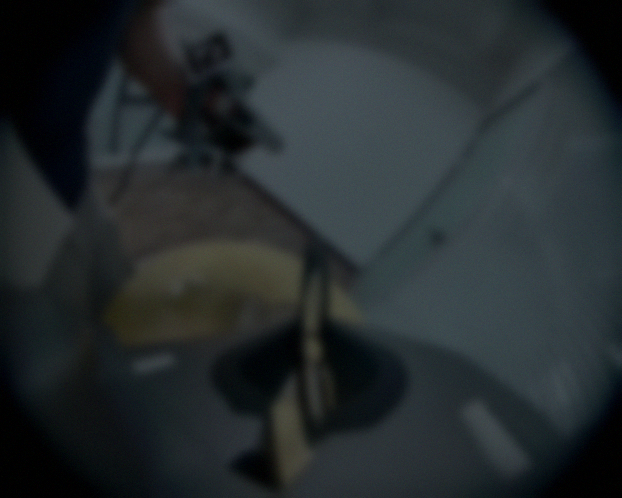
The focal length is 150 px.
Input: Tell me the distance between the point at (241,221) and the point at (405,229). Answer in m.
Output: 1.74 meters.
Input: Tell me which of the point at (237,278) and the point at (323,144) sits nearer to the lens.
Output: The point at (237,278).
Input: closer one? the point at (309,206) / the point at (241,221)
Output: The point at (241,221).
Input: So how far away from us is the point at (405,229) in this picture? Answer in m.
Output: 1.34 meters.
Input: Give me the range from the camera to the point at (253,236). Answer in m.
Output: 1.45 meters.
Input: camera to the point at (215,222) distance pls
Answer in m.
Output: 1.30 meters.
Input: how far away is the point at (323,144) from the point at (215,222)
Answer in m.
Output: 1.49 meters.
